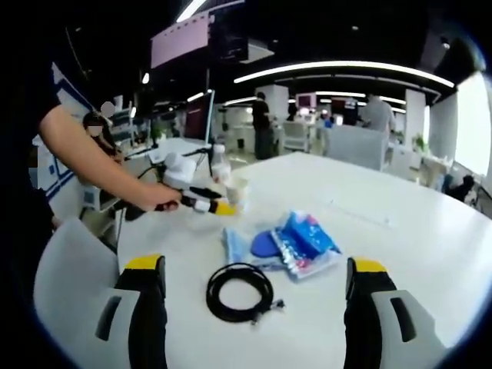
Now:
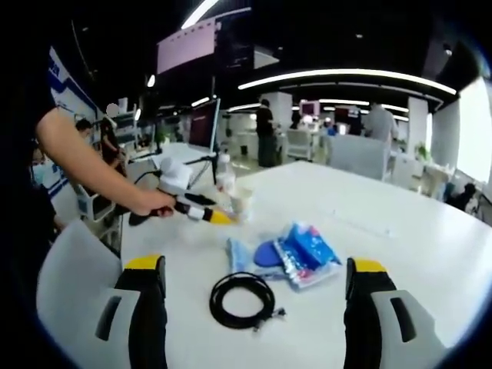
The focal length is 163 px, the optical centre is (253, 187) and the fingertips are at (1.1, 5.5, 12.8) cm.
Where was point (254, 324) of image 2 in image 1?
[252, 317]
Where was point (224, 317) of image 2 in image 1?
[221, 310]
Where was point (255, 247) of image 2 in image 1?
[252, 237]
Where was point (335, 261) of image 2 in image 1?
[334, 250]
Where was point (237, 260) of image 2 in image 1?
[234, 251]
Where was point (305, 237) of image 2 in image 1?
[303, 226]
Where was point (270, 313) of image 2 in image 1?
[269, 305]
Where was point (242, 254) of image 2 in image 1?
[238, 245]
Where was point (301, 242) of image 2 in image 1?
[299, 231]
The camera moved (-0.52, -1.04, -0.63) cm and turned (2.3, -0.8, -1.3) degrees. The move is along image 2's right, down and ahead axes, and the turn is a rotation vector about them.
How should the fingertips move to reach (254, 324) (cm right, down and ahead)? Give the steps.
Match in image 1: (252, 317)
Lens distortion: too large to triangulate
Depth by eye ≈ 18.1 cm
Right of the camera ≈ 0.2 cm
Down from the camera ≈ 20.5 cm
Offset = (right, down, depth) − fingertips = (0.2, 20.5, 18.1) − (1.1, 5.5, 12.8) = (-0.9, 15.0, 5.3) cm
Between the fingers? no
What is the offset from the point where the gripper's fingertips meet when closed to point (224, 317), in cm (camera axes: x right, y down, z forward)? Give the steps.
Match in image 1: (221, 310)
Lens distortion: too large to triangulate
Depth by eye ≈ 19.3 cm
Right of the camera ≈ -4.6 cm
Down from the camera ≈ 20.3 cm
Offset = (right, down, depth) − fingertips = (-4.6, 20.3, 19.3) − (1.1, 5.5, 12.8) = (-5.7, 14.8, 6.5) cm
Between the fingers? no
